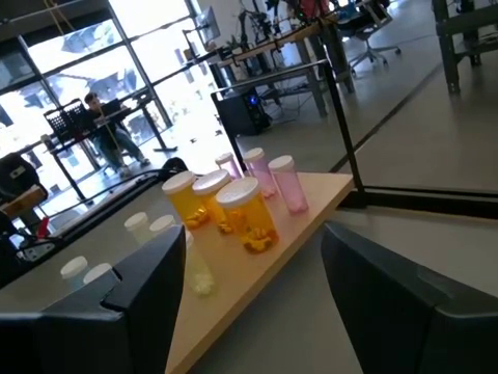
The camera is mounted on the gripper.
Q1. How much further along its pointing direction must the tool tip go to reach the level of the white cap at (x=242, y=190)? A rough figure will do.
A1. 20cm

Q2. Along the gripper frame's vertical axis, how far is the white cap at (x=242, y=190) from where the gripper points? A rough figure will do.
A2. Down by 6cm

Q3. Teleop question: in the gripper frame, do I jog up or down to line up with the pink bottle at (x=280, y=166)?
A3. Down

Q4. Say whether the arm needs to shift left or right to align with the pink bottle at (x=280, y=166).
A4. Right

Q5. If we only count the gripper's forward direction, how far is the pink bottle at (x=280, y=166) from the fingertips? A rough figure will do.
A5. 24cm

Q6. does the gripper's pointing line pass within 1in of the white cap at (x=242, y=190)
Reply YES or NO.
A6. NO

